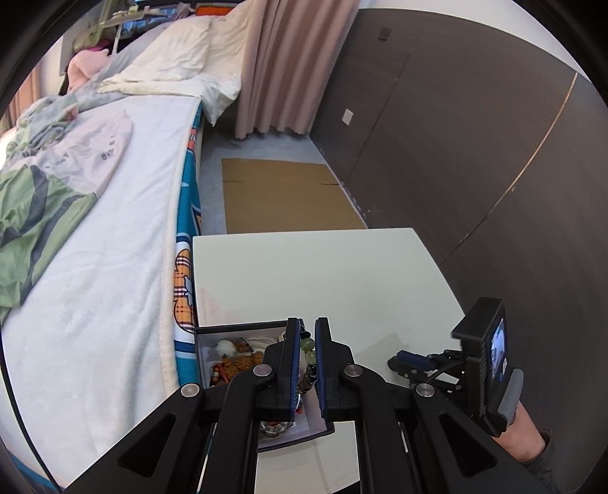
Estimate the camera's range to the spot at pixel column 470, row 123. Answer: approximately 22.0 inches
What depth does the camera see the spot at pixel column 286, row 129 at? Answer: approximately 66.1 inches
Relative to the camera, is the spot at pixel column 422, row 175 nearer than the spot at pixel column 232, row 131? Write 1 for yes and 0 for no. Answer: 1
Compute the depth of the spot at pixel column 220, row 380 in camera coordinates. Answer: approximately 7.4 inches
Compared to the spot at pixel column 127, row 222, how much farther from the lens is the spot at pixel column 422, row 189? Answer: approximately 21.6 inches
